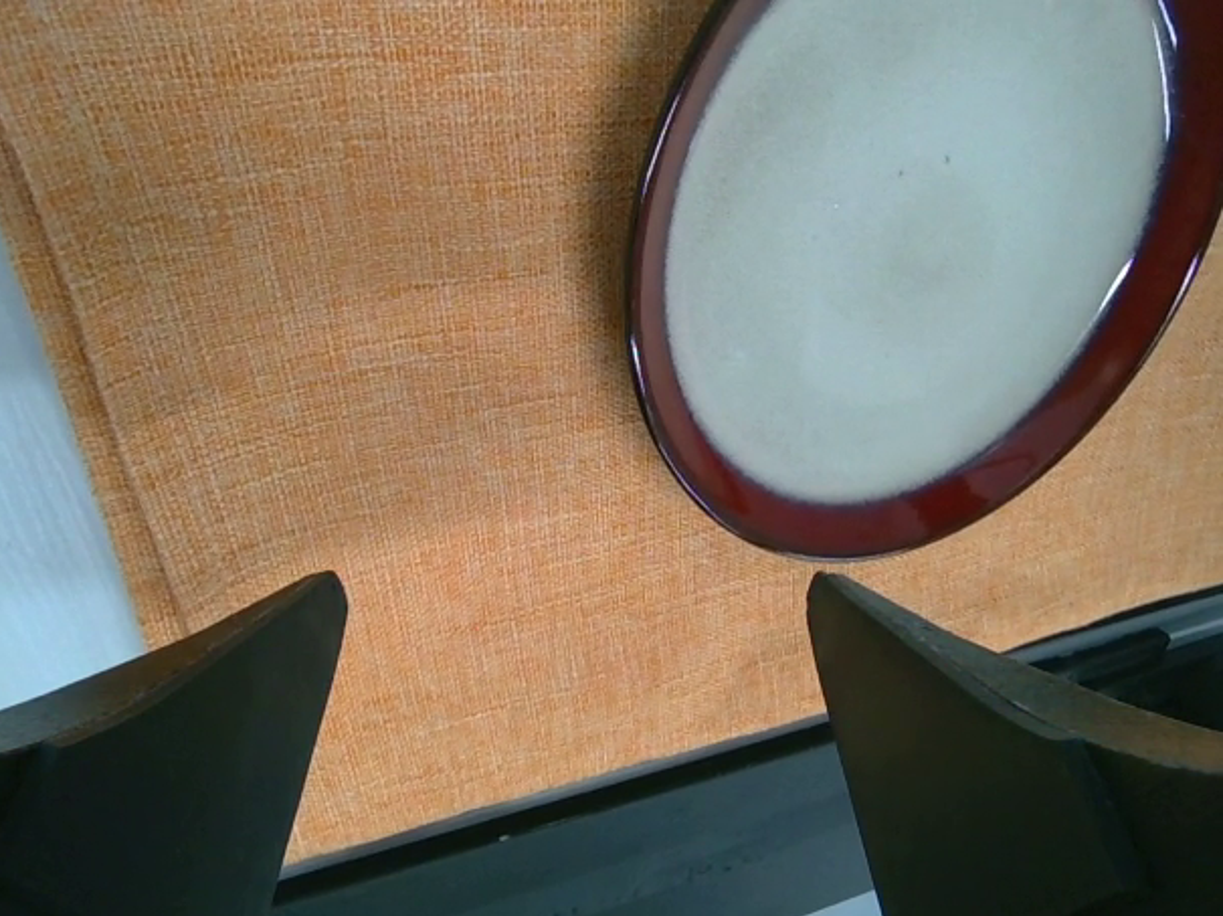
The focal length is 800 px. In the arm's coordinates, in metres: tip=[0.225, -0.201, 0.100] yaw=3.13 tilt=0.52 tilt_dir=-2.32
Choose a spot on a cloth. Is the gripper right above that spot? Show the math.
Cloth: pixel (318, 233)
Going straight down, the gripper lands at: (467, 426)
Gap right in the picture: about -0.031 m
Gap up in the picture: about 0.054 m
Picture right, in the arm's axes = (cos(yaw), sin(yaw)) = (cos(3.13), sin(3.13)) = (-1.000, 0.012)
Picture up, in the arm's axes = (-sin(yaw), cos(yaw)) = (-0.012, -1.000)
Move = gap right * picture right + gap up * picture up = -0.031 * (-1.000, 0.012) + 0.054 * (-0.012, -1.000) = (0.030, -0.054) m
New position = tip + move = (0.225, -0.201) + (0.030, -0.054) = (0.255, -0.255) m
Length of the move = sqrt(0.030^2 + (-0.054)^2) = 0.062 m
Lined up (within 0.02 m)? 0.062 >= 0.02, so no
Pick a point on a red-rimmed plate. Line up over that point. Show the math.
Red-rimmed plate: pixel (759, 506)
Going straight down, the gripper lands at: (467, 426)
Gap right in the picture: about 0.085 m
Gap up in the picture: about -0.033 m
Picture right, in the arm's axes = (cos(yaw), sin(yaw)) = (cos(3.13), sin(3.13)) = (-1.000, 0.012)
Picture up, in the arm's axes = (-sin(yaw), cos(yaw)) = (-0.012, -1.000)
Move = gap right * picture right + gap up * picture up = 0.085 * (-1.000, 0.012) + (-0.033) * (-0.012, -1.000) = (-0.085, 0.034) m
New position = tip + move = (0.225, -0.201) + (-0.085, 0.034) = (0.140, -0.167) m
Length of the move = sqrt((-0.085)^2 + 0.034^2) = 0.092 m
Lined up to begin with (within 0.02 m)? 0.092 >= 0.02, so no
